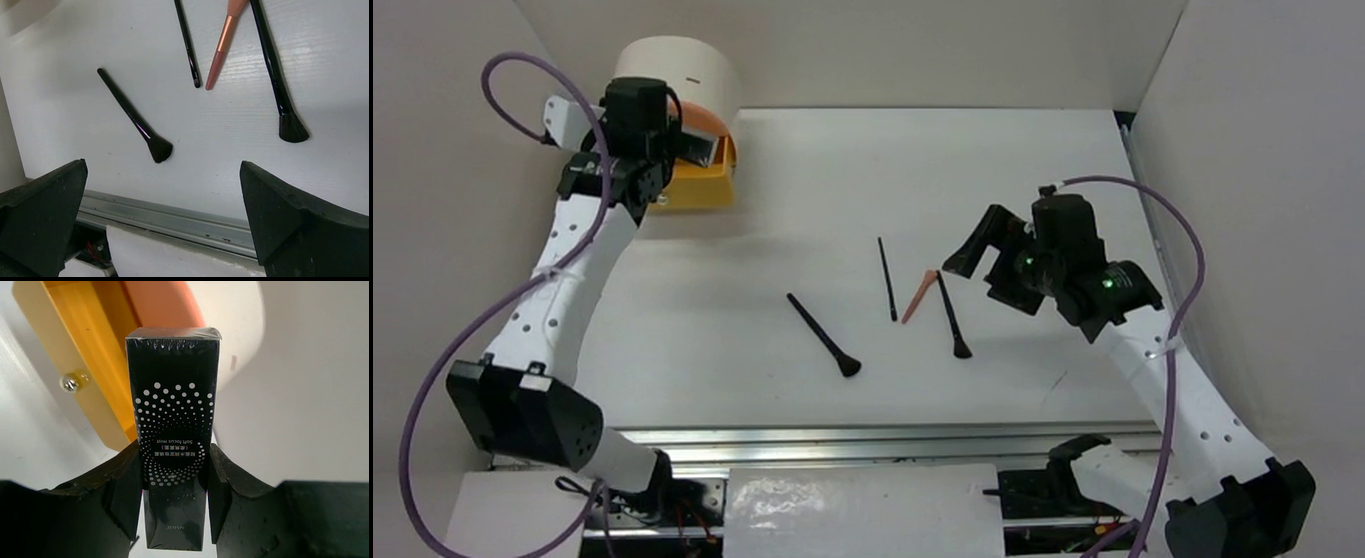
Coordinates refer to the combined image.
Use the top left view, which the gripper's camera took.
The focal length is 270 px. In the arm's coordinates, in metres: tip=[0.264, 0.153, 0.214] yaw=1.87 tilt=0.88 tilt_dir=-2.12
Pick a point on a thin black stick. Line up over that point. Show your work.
Thin black stick: pixel (183, 26)
Going straight down, the gripper lands at: (277, 115)
Error right in the image ≈ -0.123 m
Error up in the image ≈ 0.099 m
Image right, in the arm's axes = (cos(yaw), sin(yaw)) = (cos(1.87), sin(1.87)) = (-0.295, 0.956)
Image up, in the arm's axes = (-sin(yaw), cos(yaw)) = (-0.956, -0.295)
Move = error right × image right + error up × image up = -0.123 × (-0.295, 0.956) + 0.099 × (-0.956, -0.295) = (-0.058, -0.147) m
Goal = tip + move = (0.264, 0.153) + (-0.058, -0.147) = (0.206, 0.006) m
Distance to move = √((-0.058)² + (-0.147)²) = 0.158 m
Already lined up (within 0.02 m)? 0.158 ≥ 0.02, so no
